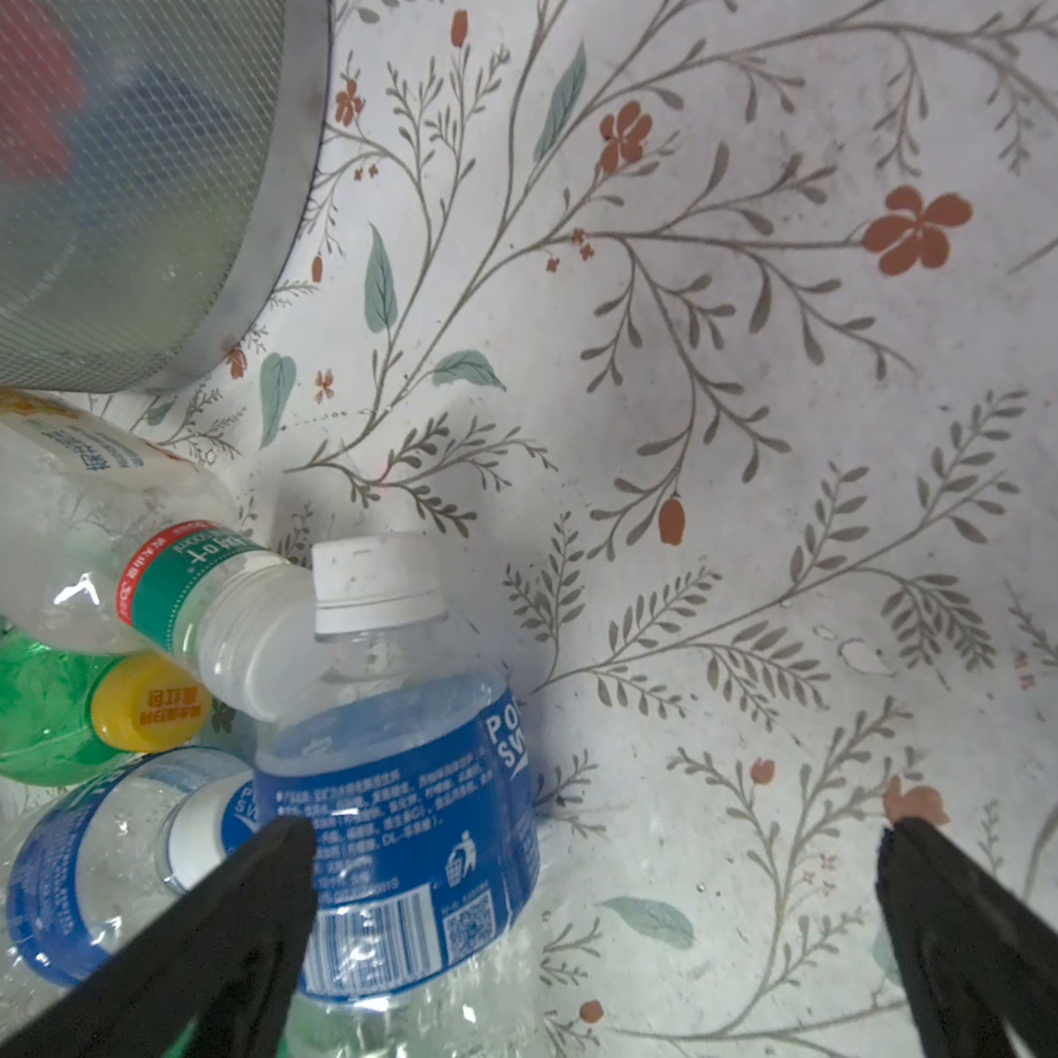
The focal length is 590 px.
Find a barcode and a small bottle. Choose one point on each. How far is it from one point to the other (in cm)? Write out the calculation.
Barcode: at (376, 953), depth ≈ 12.3 cm
Small bottle: at (406, 765), depth ≈ 12.6 cm
Gap across the image ≈ 3.6 cm
Depth gap = 12.6 − 12.3 = 0.3 cm
Total distance = √(gap across the image² + depth gap²) = √(3.6² + 0.3²) = 3.6 cm
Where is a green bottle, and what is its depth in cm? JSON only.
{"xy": [40, 714], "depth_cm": 19.9}
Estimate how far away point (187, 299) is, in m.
0.200
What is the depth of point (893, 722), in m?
0.130
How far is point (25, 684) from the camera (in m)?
0.200
